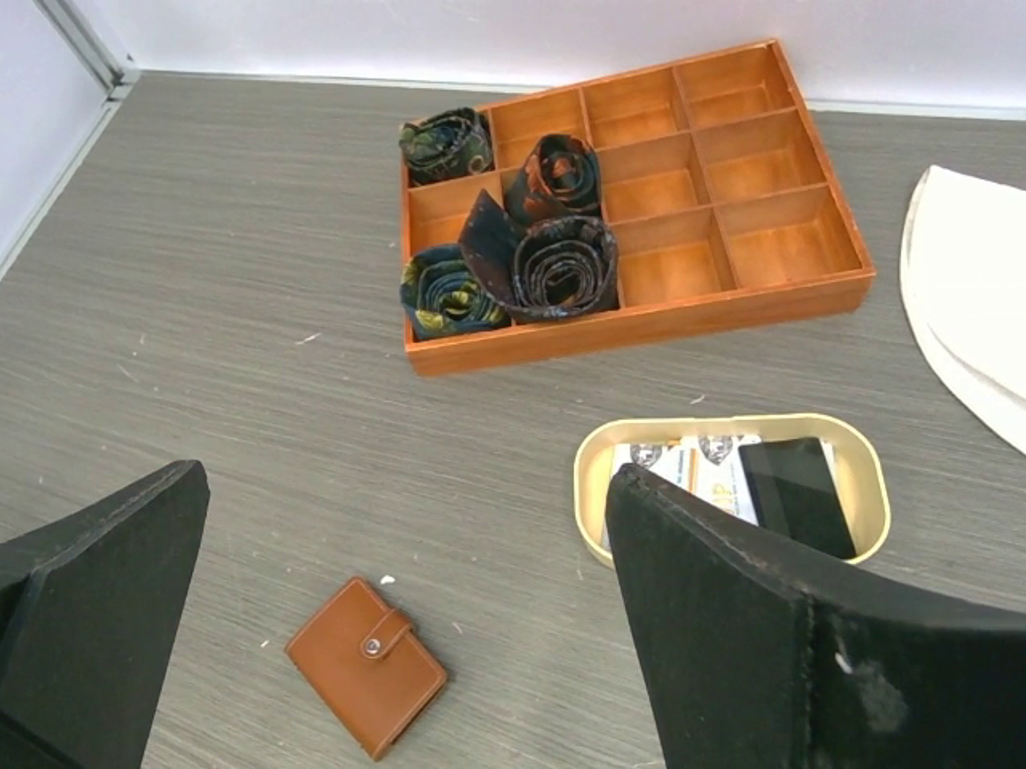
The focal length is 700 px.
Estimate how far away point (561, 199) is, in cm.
56.1
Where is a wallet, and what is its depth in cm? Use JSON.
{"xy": [359, 656], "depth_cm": 48.1}
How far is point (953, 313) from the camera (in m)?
0.488
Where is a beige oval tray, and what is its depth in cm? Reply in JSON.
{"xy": [860, 481], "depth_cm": 44.7}
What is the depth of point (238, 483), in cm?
59.7
